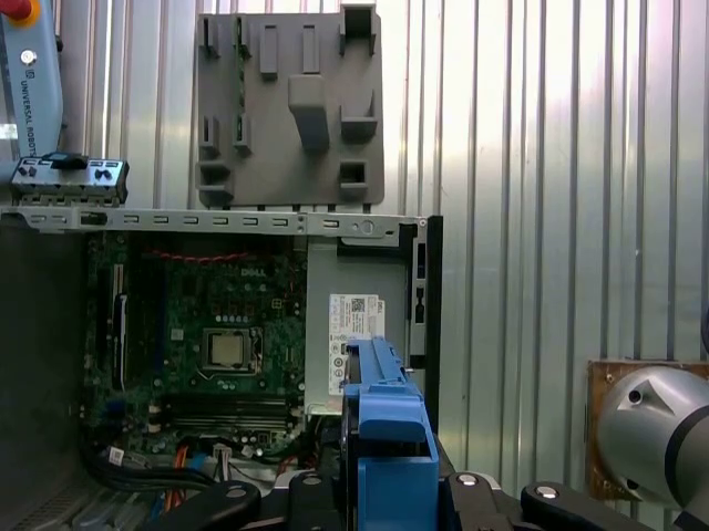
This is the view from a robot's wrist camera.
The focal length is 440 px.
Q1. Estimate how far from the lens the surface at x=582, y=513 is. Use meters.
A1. 0.094 meters

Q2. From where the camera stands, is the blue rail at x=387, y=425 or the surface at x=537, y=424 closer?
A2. The blue rail at x=387, y=425

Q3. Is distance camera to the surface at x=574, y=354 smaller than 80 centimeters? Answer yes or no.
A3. Yes

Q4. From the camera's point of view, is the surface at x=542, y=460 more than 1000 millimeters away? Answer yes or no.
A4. No

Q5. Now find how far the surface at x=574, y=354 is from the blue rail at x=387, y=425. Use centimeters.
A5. 46.8 centimeters

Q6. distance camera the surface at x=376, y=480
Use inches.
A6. 4.3 inches

